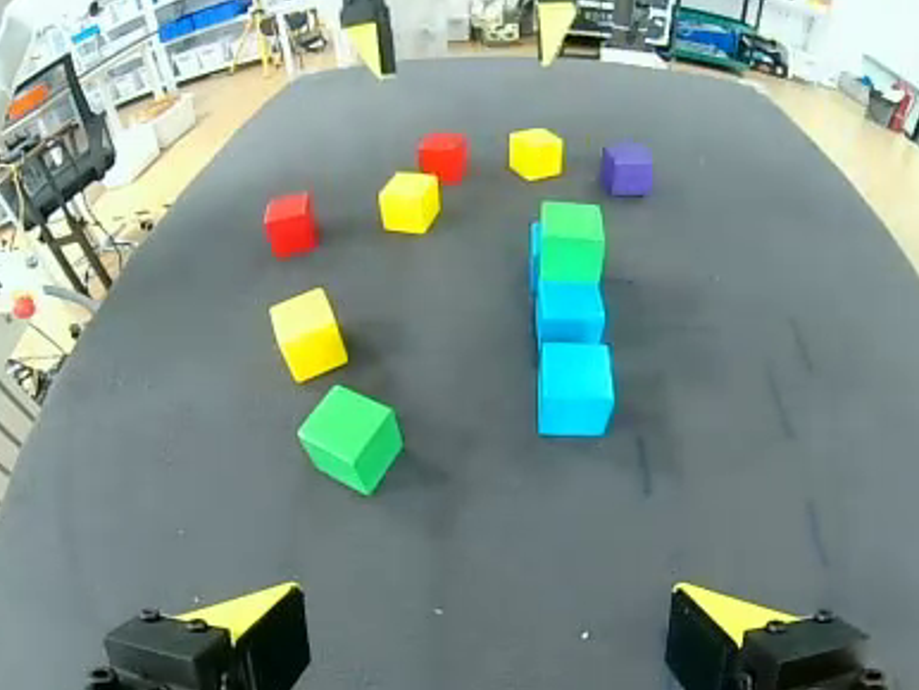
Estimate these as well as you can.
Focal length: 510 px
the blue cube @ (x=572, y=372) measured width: 31 mm
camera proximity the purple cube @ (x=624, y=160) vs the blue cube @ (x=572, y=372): the blue cube
